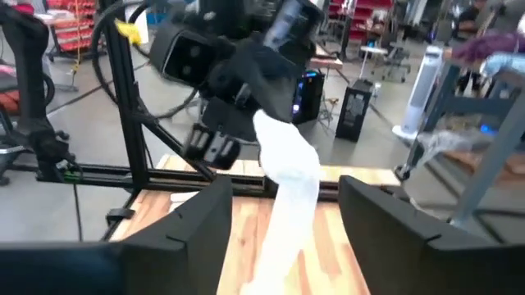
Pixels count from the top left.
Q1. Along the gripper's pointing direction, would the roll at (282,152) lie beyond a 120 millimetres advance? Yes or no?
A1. no

